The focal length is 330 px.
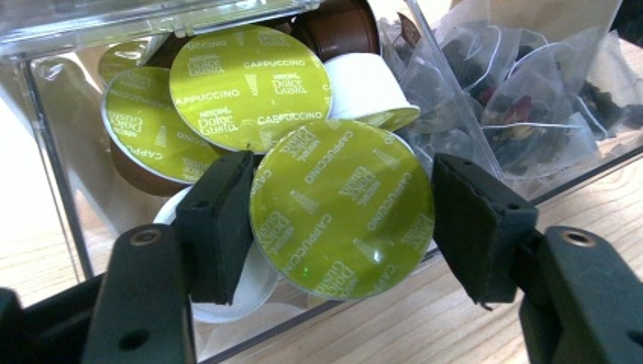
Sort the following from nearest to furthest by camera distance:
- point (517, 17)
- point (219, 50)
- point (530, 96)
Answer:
point (219, 50)
point (530, 96)
point (517, 17)

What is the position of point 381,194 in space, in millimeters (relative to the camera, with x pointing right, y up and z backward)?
(16, -3, -85)

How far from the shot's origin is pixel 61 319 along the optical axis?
0.202 ft

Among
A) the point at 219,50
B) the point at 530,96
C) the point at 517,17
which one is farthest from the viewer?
the point at 517,17

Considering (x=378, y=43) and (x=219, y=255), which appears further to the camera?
(x=378, y=43)

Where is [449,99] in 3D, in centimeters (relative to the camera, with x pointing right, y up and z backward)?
(5.9, 3.7, -14.8)

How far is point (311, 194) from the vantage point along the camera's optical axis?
8.3 centimetres

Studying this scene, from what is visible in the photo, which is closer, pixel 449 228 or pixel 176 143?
pixel 449 228

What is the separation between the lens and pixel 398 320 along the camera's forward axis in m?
0.162

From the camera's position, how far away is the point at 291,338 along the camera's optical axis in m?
0.156

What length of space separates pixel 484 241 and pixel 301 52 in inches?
3.46

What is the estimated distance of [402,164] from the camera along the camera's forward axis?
88 mm

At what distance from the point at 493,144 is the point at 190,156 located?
0.410 feet

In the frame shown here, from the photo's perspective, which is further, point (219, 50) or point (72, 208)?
point (219, 50)

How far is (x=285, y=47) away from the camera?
11.8 cm

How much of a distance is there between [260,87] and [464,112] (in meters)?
0.092

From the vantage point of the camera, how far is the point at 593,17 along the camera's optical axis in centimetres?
17.3

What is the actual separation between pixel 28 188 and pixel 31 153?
33mm

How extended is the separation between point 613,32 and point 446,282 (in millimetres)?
159

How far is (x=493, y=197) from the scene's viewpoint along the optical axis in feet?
0.244

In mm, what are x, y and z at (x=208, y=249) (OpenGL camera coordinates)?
(-24, -15, -71)

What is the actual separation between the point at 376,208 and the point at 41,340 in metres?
0.072

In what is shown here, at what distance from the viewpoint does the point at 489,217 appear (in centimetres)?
7.2
